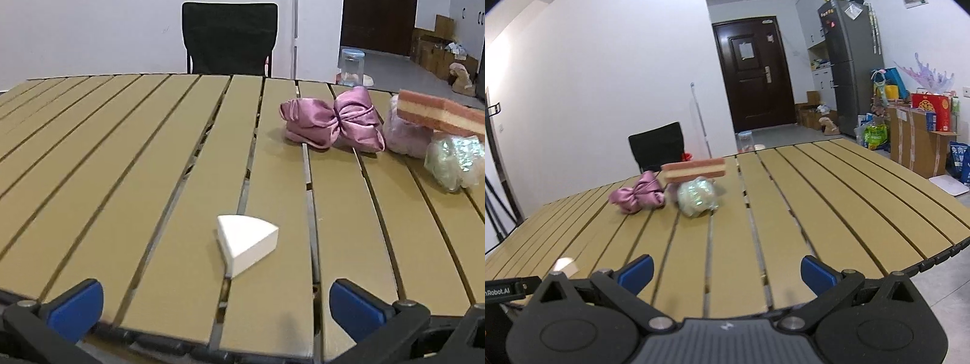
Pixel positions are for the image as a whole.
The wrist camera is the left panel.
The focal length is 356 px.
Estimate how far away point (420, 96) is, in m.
0.31
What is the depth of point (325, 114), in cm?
35.8
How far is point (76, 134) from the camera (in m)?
0.43
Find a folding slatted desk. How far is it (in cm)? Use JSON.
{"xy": [76, 182], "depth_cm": 33.2}
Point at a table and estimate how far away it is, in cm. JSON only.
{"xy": [53, 182], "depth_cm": 33.4}
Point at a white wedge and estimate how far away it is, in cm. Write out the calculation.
Pixel: (247, 243)
Edge pixels: (247, 215), (247, 269)
Size in pixels = 269 − 215 = 54 px
True size ≈ 3.8 cm
Depth = focal length × true size / size in pixels = 356 × 3.8 / 54 = 25.1 cm
